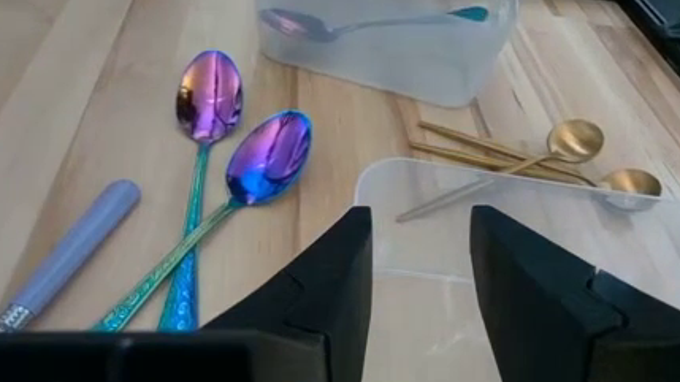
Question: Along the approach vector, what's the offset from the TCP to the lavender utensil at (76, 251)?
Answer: about 12.1 centimeters

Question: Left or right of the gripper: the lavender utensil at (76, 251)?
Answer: left

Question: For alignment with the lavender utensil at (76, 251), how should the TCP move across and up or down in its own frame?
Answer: left by 16.1 centimeters, down by 8.7 centimeters

